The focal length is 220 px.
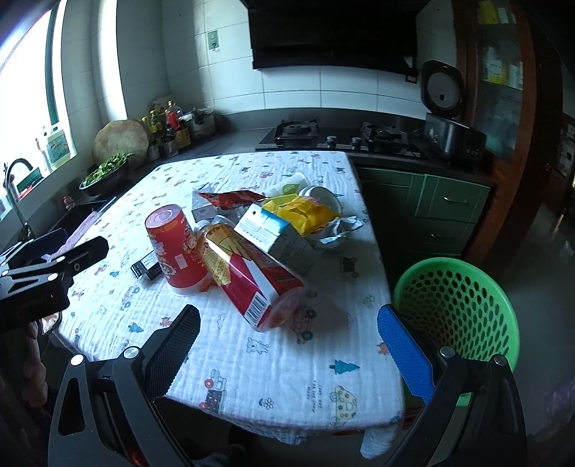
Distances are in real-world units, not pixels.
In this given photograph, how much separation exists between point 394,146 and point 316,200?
2.705ft

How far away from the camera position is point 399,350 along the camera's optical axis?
81 mm

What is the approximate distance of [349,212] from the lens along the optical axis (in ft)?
1.42

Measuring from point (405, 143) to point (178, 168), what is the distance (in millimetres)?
985

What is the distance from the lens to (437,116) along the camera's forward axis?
70.4 centimetres

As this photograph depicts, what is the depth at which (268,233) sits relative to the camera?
0.23 m

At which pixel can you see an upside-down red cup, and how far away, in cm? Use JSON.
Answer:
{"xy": [173, 248], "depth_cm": 25.8}

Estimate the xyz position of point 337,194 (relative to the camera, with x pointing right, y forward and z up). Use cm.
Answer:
(11.7, 49.1, 11.6)

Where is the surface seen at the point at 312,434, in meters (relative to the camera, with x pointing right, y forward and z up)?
(0.028, 0.173, -0.206)

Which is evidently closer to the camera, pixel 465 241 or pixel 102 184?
pixel 102 184

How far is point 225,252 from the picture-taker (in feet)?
0.81

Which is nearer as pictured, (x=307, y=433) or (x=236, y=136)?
(x=307, y=433)

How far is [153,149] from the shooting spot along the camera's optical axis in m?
0.93

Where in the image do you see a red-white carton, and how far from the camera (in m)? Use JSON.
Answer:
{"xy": [259, 287], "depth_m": 0.213}

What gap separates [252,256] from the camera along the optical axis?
240mm

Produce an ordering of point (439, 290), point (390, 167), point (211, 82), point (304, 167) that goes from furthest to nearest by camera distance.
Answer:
point (211, 82) → point (390, 167) → point (304, 167) → point (439, 290)

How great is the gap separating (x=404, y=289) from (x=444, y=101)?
42.83 inches

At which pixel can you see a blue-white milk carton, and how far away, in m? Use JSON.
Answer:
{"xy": [273, 234], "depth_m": 0.232}

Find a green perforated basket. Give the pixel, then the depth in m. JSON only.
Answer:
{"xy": [456, 309], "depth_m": 0.355}

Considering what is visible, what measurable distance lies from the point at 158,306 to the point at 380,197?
83.9cm

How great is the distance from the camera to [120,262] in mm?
360
